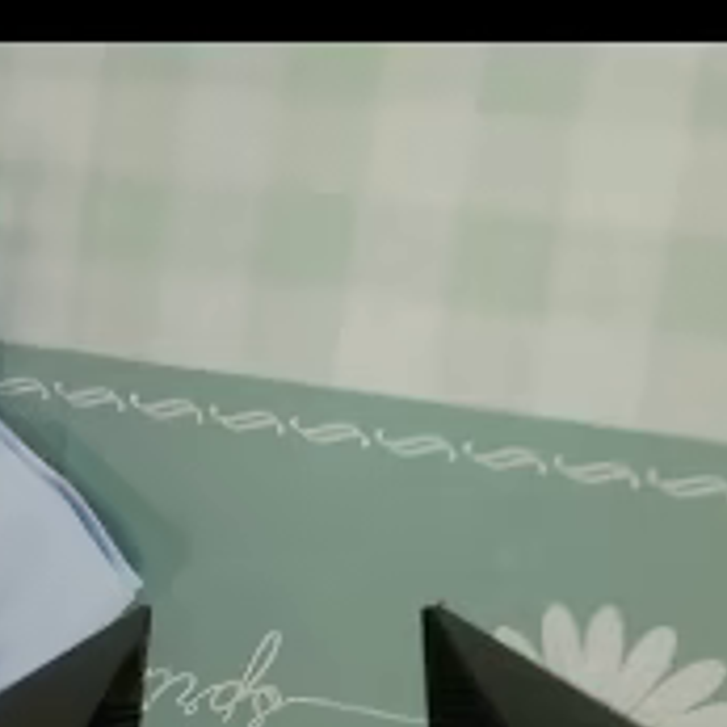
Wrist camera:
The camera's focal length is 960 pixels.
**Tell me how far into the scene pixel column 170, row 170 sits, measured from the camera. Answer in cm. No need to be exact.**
42

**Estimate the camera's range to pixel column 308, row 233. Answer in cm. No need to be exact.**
41

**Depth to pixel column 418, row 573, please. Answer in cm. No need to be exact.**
39

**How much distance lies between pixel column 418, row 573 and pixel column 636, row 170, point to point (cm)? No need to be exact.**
18

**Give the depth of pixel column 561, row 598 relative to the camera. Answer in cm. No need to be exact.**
38

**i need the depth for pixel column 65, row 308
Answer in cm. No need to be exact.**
42

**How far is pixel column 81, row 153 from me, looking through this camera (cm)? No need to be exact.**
42

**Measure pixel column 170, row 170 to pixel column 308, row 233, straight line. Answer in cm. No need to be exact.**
7

